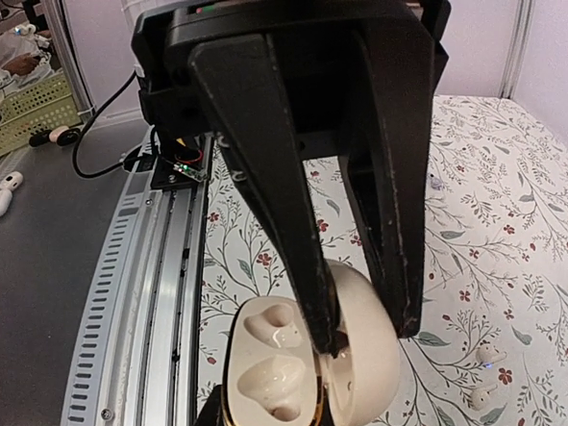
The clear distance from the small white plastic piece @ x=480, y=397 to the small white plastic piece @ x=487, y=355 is 1.9cm.
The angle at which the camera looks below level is 44°.
